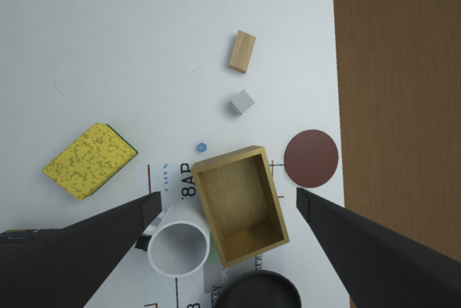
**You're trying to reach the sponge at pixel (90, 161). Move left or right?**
left

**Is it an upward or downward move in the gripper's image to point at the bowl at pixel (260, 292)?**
down

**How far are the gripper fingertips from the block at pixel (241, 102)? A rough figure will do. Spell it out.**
one hundred sixty-six millimetres

